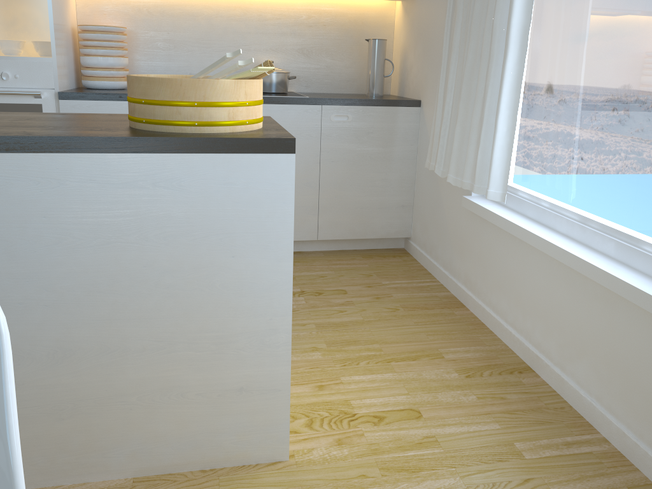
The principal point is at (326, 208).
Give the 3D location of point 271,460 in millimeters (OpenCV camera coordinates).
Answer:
(-159, 734, 1648)

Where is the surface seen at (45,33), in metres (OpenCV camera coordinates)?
(-1.68, -1.05, 3.37)

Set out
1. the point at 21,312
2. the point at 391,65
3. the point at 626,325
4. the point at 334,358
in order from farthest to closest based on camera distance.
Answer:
the point at 391,65 → the point at 334,358 → the point at 626,325 → the point at 21,312

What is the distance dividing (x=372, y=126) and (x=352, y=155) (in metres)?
0.21

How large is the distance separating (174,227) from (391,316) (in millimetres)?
1482

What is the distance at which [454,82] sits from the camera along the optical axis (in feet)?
8.84

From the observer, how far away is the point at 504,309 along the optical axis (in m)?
2.44

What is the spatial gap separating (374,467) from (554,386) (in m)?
0.83

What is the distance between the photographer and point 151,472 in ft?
5.18

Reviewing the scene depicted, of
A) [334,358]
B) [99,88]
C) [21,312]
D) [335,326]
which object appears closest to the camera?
[21,312]

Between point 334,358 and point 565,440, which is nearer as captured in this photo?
point 565,440

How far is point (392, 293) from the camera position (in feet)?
9.58

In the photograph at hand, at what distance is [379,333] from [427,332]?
0.21 meters

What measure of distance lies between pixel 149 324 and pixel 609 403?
1445 millimetres

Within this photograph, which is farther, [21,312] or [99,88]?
[99,88]

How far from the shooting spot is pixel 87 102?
9.75 ft

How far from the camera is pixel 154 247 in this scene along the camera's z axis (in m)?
1.42

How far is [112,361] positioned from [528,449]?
1.27 meters

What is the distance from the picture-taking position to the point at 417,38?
11.1ft

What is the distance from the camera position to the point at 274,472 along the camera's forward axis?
1608 mm

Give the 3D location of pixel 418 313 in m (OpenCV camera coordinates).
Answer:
(0.44, 0.50, 2.69)

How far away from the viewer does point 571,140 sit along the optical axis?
212 cm

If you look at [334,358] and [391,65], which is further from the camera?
[391,65]
